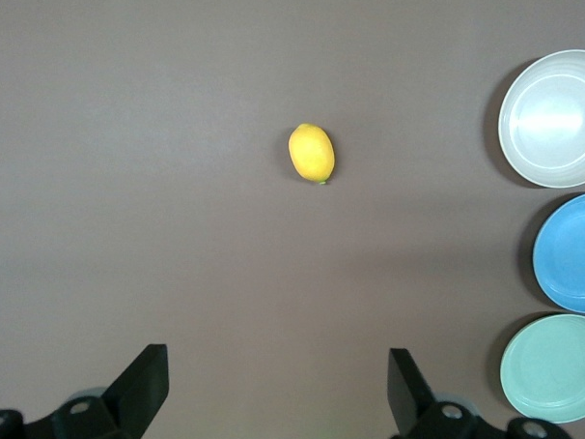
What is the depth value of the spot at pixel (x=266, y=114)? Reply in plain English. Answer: Relative to the camera, the spot at pixel (x=266, y=114) sits at a depth of 58.4 centimeters.
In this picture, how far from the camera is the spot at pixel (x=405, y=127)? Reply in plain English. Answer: In camera coordinates, the spot at pixel (x=405, y=127) has a depth of 57.7 centimeters.
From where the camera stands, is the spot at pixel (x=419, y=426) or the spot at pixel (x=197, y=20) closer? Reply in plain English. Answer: Looking at the spot at pixel (x=419, y=426) and the spot at pixel (x=197, y=20), the camera sits closer to the spot at pixel (x=419, y=426).
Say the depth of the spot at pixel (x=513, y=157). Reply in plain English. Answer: The spot at pixel (x=513, y=157) appears at a camera distance of 56.1 centimeters.
